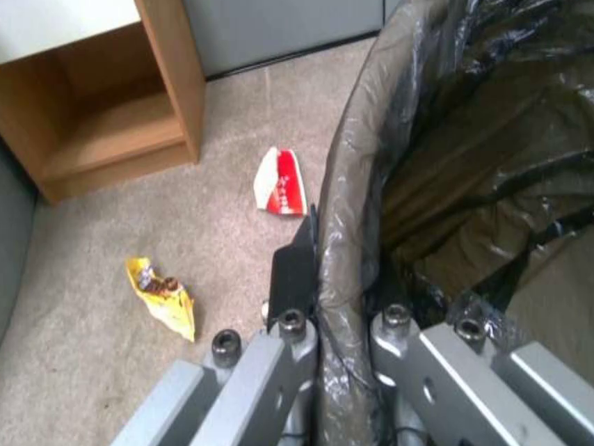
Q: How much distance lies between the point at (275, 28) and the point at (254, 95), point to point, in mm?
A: 171 mm
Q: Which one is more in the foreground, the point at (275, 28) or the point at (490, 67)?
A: the point at (490, 67)
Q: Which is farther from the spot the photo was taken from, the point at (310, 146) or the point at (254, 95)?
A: the point at (254, 95)
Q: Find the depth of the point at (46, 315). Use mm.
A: 658 mm
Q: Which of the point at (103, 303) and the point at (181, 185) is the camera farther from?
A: the point at (181, 185)
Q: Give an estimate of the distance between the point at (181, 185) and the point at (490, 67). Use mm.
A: 733 mm
